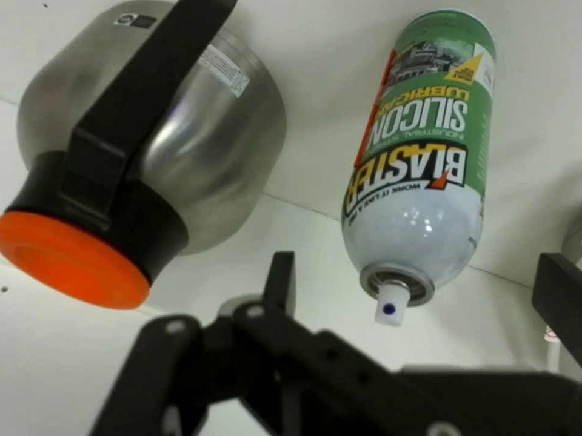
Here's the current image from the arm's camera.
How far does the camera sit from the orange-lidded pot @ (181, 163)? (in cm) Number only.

28

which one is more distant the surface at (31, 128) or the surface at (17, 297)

surface at (17, 297)

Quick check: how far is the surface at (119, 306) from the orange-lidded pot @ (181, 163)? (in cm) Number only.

10

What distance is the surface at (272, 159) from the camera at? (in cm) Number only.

37

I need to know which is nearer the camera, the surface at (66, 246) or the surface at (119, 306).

surface at (66, 246)

